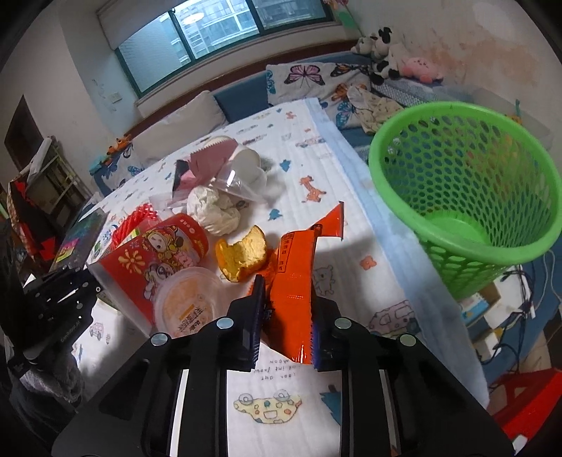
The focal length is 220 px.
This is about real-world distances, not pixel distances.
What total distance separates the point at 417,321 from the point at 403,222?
0.287 ft

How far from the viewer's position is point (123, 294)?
13.0 centimetres

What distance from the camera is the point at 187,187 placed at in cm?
21.2

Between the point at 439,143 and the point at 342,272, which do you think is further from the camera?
the point at 439,143

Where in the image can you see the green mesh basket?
(466, 196)

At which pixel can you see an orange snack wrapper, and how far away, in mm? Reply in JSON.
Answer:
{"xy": [296, 277], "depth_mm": 106}

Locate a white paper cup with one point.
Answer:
[249, 165]

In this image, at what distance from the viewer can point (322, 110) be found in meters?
0.419

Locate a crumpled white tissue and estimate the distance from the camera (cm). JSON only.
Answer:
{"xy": [214, 211], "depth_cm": 20.9}

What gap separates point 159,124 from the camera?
1.032 m

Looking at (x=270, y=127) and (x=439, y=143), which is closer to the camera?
(x=439, y=143)

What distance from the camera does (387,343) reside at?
2.72 inches

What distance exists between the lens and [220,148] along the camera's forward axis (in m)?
0.210

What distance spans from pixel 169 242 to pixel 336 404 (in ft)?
0.614

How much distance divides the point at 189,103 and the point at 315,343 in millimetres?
1319

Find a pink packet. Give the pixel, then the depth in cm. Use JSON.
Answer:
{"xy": [207, 161], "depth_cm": 20.2}

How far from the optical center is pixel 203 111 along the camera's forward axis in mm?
1035

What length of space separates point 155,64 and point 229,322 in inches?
95.66

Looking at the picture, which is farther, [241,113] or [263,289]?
[241,113]

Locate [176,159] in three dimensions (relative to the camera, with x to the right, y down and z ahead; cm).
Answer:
(-28.9, -18.5, 52.0)

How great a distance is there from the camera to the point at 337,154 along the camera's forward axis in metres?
0.281

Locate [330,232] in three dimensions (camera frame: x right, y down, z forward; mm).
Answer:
(28, 3, 124)
